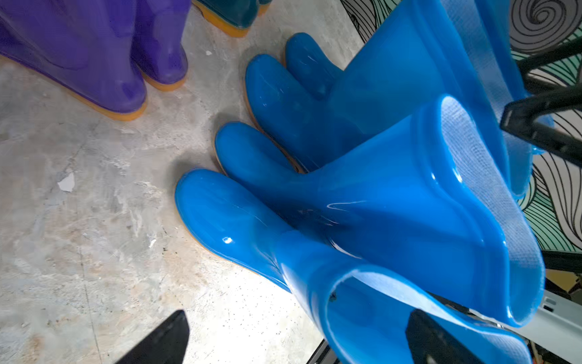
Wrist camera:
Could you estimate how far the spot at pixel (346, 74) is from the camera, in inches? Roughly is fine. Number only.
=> 9
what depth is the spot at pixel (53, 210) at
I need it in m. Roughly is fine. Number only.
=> 0.27
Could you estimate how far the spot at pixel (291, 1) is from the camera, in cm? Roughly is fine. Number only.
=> 44
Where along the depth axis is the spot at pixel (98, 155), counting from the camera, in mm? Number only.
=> 292
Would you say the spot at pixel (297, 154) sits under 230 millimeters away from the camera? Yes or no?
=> no
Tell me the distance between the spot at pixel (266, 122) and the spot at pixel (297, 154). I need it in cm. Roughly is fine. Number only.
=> 7
